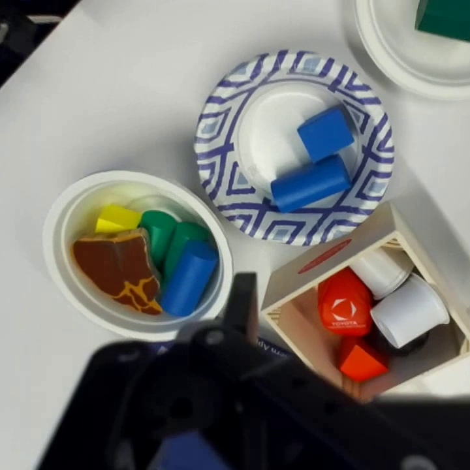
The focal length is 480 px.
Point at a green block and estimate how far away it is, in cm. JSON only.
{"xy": [156, 220], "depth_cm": 40.7}
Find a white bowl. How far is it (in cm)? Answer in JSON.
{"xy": [139, 191], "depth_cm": 39.8}
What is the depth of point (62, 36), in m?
0.374
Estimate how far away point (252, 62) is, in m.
0.337
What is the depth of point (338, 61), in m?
0.365
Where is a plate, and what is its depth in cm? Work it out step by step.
Position in the image: (287, 85)
Endpoints: (196, 128), (392, 166)
Size in the image = sqrt((392 - 196)**2 + (166 - 128)**2) = 200 px
Real size ~ 15.0 cm
Depth = focal length * real size / size in the image = 480 * 15.0 / 200 = 36.0 cm
